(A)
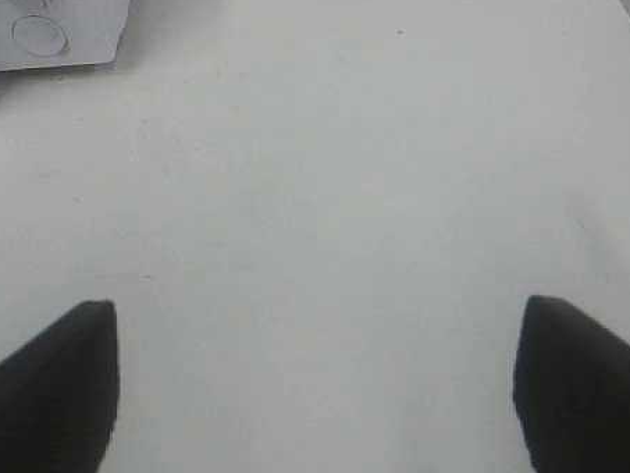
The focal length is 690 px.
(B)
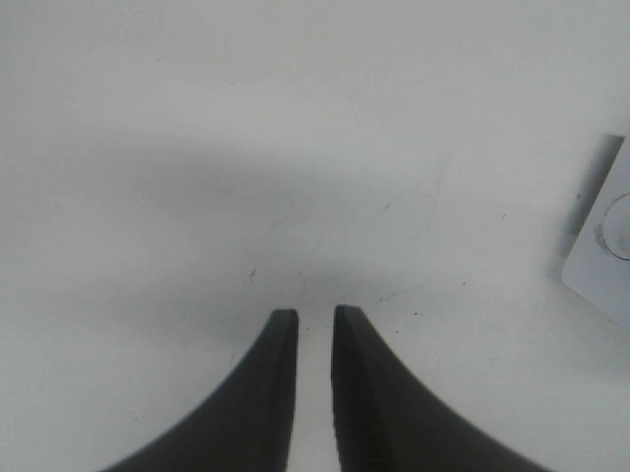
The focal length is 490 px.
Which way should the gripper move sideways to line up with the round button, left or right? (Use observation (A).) Left.
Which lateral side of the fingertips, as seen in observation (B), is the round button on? Right.
